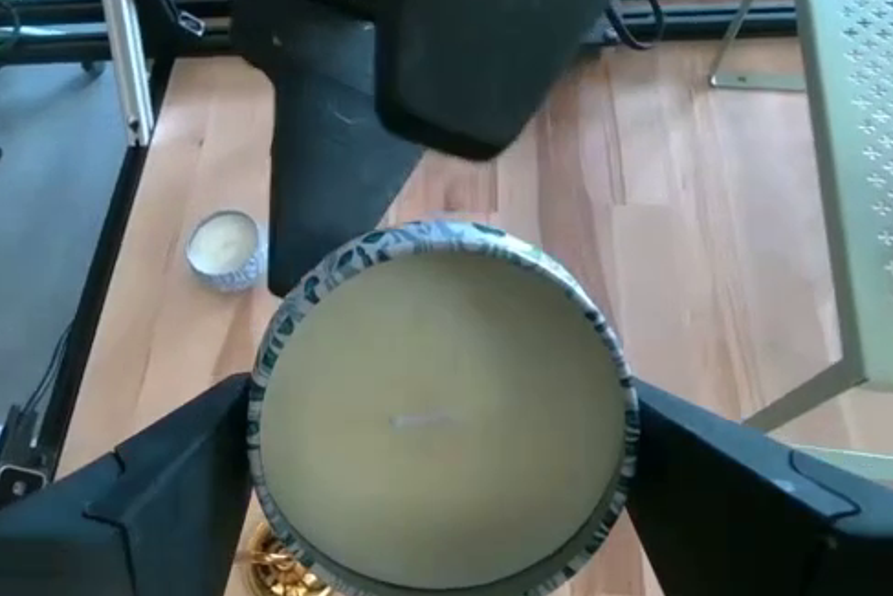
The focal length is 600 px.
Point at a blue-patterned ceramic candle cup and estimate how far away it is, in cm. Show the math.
Pixel: (444, 406)
Edges: (251, 410), (637, 431)
Span in pixels = sqrt((637 - 251)**2 + (431 - 410)**2) = 387 px
Actual span ~ 5.9 cm
Distance = focal length * actual span / span in pixels = 600 * 5.9 / 387 = 9.1 cm
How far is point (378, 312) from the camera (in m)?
0.090
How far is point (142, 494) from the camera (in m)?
0.063
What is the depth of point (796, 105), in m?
0.489
